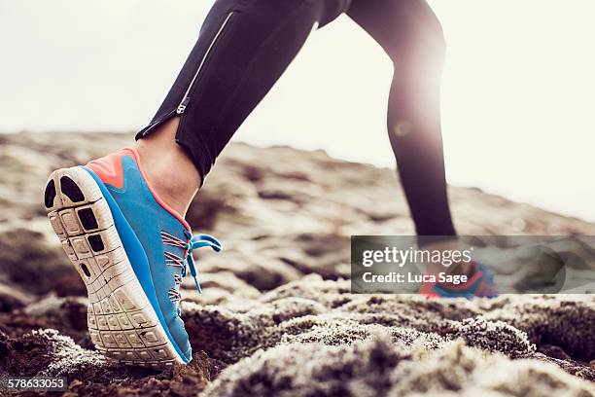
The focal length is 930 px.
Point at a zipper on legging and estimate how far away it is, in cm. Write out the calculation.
Location: (200, 66)
Edge pixels: (177, 113), (230, 12)
Size in pixels = √((230 − 177)² + (113 − 12)²) = 114 px
Actual size ≈ 13.7 cm
Distance from the camera = focal length × actual size ÷ size in pixels = 930 × 13.7 ÷ 114 = 111.8 cm
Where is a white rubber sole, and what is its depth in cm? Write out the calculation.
Location: (105, 272)
Edge pixels: (58, 169), (148, 366)
Size in pixels = √((148 − 58)² + (366 − 169)²) = 217 px
Actual size ≈ 24.8 cm
Distance from the camera = focal length × actual size ÷ size in pixels = 930 × 24.8 ÷ 217 = 106.3 cm
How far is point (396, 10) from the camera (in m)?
1.453
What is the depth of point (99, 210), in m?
1.065
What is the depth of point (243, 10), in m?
1.147
